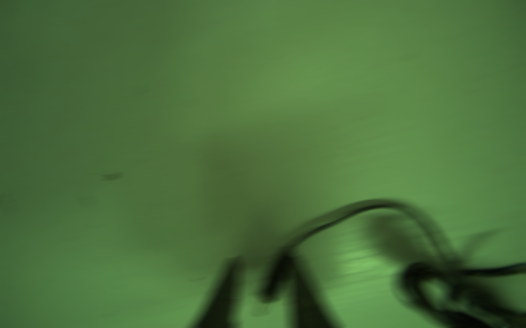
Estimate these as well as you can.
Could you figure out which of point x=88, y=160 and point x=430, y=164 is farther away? point x=88, y=160
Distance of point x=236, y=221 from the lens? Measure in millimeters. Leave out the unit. 101
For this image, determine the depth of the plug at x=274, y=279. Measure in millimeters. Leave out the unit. 96
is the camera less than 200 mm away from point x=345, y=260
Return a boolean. True
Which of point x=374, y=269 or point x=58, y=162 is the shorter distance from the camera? point x=374, y=269
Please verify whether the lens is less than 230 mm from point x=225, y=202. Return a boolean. True
